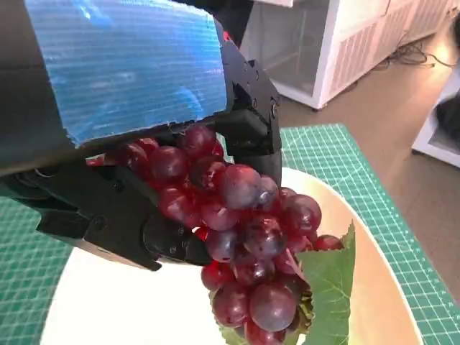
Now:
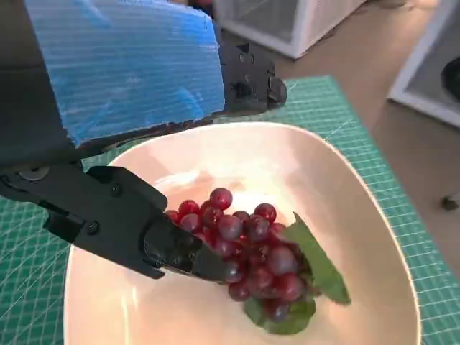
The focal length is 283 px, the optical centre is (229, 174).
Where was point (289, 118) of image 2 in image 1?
[299, 164]
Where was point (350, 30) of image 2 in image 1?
[371, 84]
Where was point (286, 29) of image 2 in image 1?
[308, 82]
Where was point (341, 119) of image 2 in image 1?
[352, 166]
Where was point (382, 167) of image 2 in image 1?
[395, 218]
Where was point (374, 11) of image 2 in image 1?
[394, 67]
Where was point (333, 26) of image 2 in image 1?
[354, 80]
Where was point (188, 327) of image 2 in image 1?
out of view
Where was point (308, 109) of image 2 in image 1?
[319, 155]
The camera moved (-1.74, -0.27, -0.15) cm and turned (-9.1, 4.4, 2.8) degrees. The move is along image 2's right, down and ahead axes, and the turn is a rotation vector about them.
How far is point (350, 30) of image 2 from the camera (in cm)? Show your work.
Match in image 1: (371, 84)
Lens distortion: small
Corrected for the turn = (371, 84) rotated by (9.1, -4.4, -2.8) degrees = (347, 29)
Parallax in x = 347 - 350 = -3 px, too small to triangulate
Depth: about 193.6 cm
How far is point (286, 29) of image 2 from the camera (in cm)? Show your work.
Match in image 1: (308, 82)
Lens distortion: small
Corrected for the turn = (308, 82) rotated by (9.1, -4.4, -2.8) degrees = (284, 28)
Parallax in x = 284 - 286 = -2 px, too small to triangulate
Depth: about 169.2 cm
